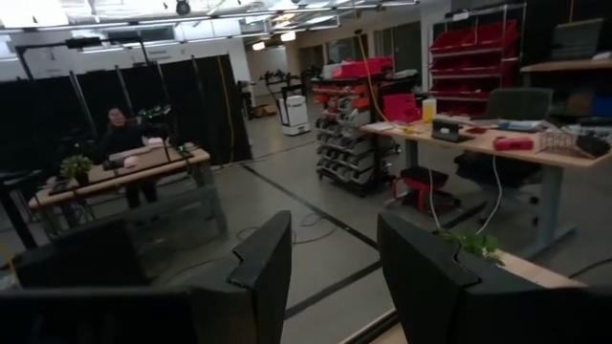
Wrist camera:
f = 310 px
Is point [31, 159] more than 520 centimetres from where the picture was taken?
no
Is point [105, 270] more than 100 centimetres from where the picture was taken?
yes
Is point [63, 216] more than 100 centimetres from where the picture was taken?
yes
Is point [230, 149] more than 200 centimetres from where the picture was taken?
yes
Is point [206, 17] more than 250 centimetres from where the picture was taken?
yes
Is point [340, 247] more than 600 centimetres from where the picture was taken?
no
